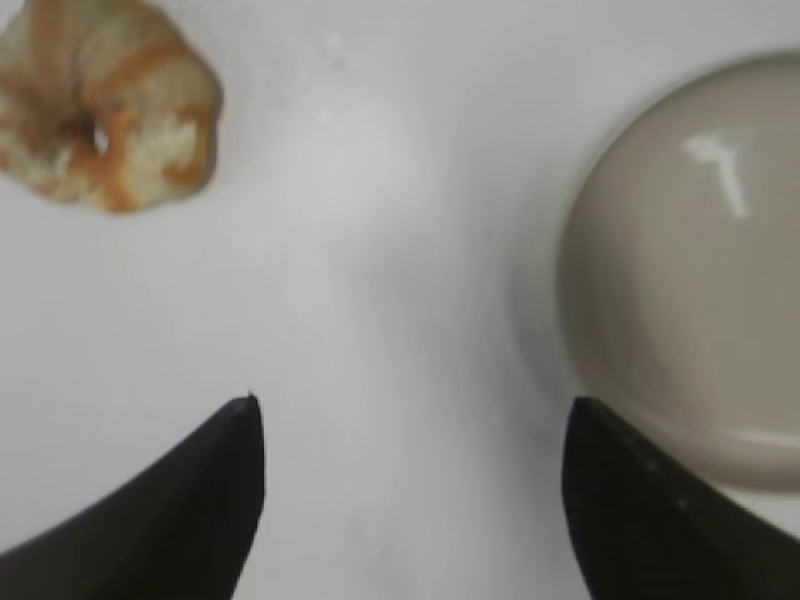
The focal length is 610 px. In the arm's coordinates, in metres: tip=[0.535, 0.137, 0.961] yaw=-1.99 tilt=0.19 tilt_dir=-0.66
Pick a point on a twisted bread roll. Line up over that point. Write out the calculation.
Twisted bread roll: at (88, 65)
Spot straight below the gripper: (388, 269)
Offset right in the image ≈ -0.128 m
Offset up in the image ≈ 0.094 m
Image right, in the arm's axes = (cos(yaw), sin(yaw)) = (cos(-1.99), sin(-1.99)) = (-0.407, -0.913)
Image up, in the arm's axes = (-sin(yaw), cos(yaw)) = (0.913, -0.407)
Move = offset right × image right + offset up × image up = -0.128 × (-0.407, -0.913) + 0.094 × (0.913, -0.407) = (0.138, 0.079) m
Target = tip + move = (0.535, 0.137) + (0.138, 0.079) = (0.673, 0.216) m
Length of the move = √(0.138² + 0.079²) = 0.159 m
Lined up already (within 0.02 m)? 0.159 ≥ 0.02, so no
